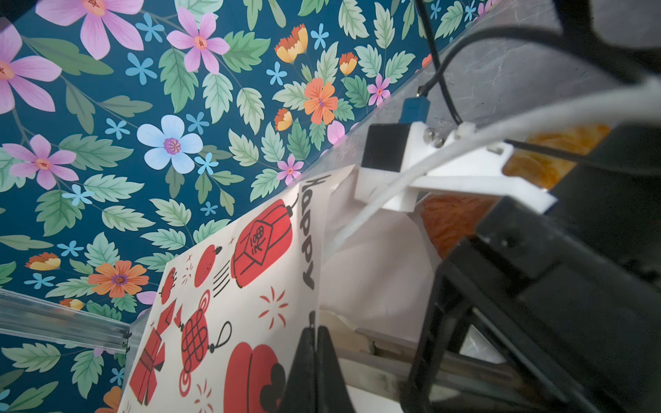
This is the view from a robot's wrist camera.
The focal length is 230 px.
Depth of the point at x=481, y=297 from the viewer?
7.3 centimeters
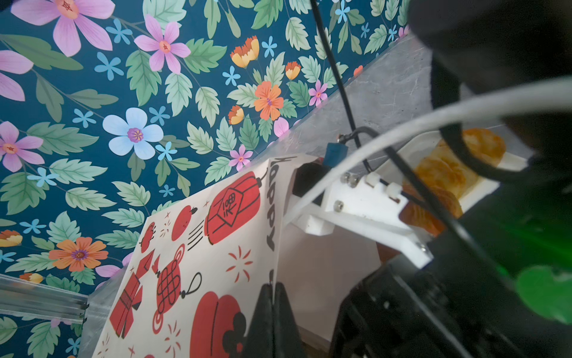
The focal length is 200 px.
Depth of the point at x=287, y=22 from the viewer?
39.2 centimeters
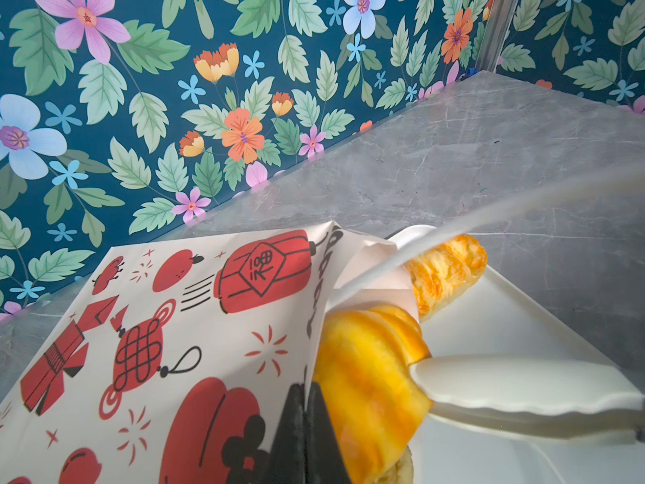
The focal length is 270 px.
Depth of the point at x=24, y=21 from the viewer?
24.9 centimeters
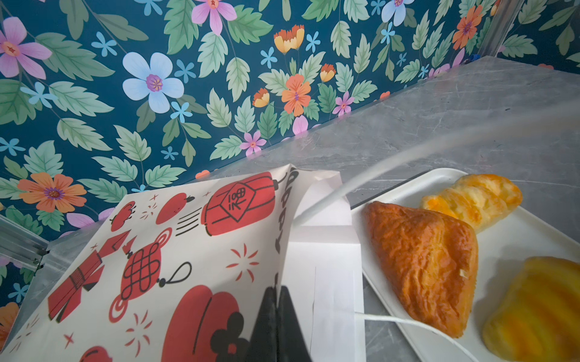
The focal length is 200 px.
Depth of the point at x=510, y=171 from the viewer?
31.0 centimeters
